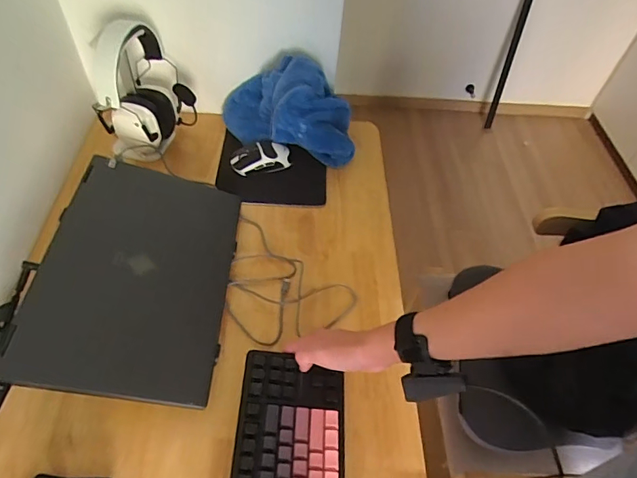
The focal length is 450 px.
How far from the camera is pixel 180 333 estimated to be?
71.8 centimetres

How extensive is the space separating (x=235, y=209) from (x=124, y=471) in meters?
0.414

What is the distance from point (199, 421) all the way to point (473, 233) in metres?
1.665

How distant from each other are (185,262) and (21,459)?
1.054ft

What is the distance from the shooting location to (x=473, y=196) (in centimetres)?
210.2

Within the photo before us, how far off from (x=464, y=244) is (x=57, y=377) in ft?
5.466

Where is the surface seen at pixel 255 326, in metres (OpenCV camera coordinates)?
(-0.093, 0.130, 0.662)

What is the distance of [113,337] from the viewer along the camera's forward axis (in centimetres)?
68.6

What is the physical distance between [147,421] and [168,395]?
124 millimetres

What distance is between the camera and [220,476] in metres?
0.546

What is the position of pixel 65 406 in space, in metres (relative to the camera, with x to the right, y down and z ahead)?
(-0.327, 0.217, 0.578)

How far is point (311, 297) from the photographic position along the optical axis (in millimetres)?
690

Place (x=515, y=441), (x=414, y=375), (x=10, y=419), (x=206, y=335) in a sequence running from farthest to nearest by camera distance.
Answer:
(x=515, y=441) → (x=206, y=335) → (x=10, y=419) → (x=414, y=375)

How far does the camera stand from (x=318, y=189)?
99.0cm

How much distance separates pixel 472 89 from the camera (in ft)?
7.800

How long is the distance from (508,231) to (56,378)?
5.995 ft

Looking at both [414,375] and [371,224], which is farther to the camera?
[371,224]

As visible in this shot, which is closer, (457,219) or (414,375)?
(414,375)

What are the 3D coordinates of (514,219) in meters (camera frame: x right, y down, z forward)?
(0.884, -0.087, 2.015)

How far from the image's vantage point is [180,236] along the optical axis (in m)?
0.701

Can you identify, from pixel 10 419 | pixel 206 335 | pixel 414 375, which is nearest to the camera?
pixel 414 375

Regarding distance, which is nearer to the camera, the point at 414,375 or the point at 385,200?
the point at 414,375

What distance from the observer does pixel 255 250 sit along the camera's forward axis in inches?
29.28
